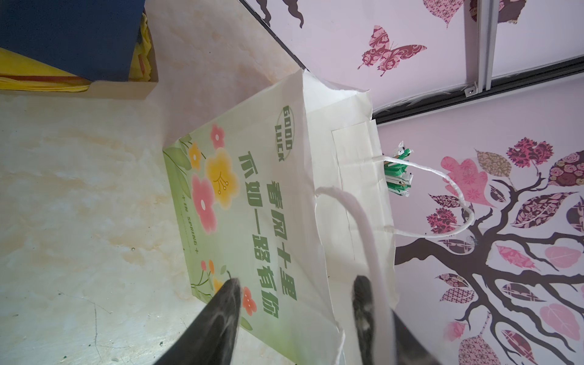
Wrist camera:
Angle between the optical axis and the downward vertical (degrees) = 50
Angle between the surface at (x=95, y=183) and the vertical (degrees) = 90
